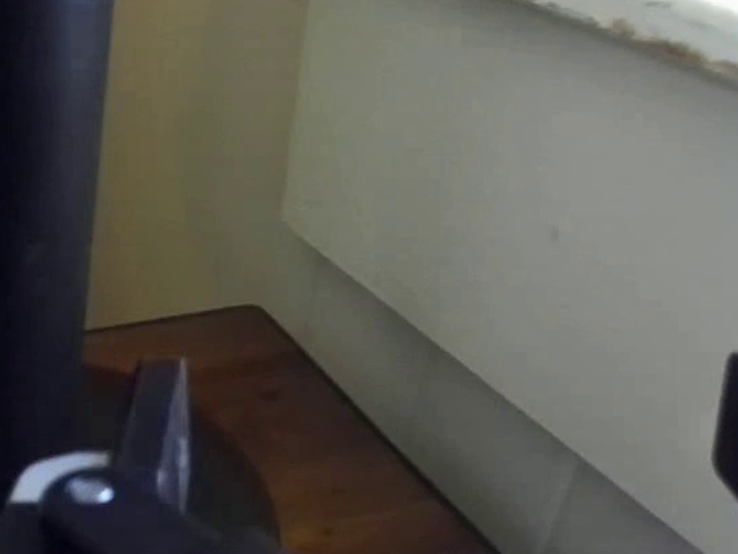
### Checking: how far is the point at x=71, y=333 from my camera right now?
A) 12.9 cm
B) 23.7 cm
B) 23.7 cm

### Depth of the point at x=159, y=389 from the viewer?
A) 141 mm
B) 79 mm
A) 141 mm

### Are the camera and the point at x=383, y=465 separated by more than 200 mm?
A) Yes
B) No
A) Yes

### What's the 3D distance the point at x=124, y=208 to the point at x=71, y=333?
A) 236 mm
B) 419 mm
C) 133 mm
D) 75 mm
B) 419 mm

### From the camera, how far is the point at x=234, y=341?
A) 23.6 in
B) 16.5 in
B) 16.5 in

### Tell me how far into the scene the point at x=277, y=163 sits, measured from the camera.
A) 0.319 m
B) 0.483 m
B) 0.483 m

